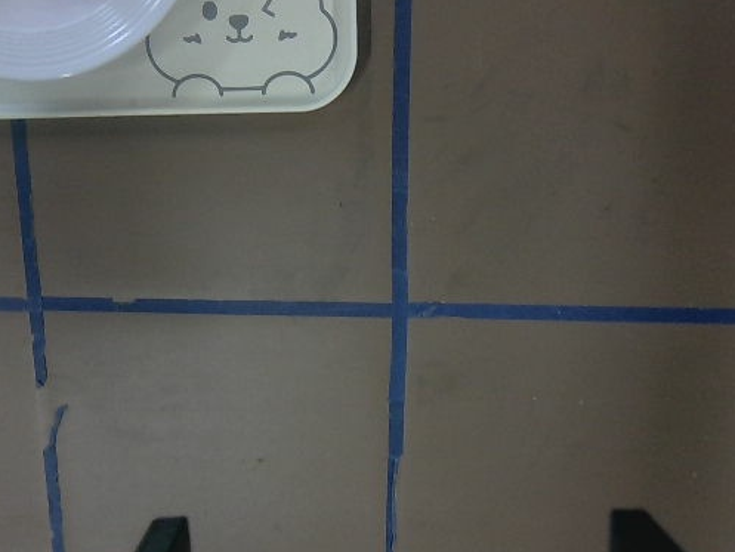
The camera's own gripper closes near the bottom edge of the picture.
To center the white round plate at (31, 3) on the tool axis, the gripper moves 0.204 m to the left and 0.203 m up.
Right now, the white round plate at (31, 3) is 0.398 m from the gripper tips.
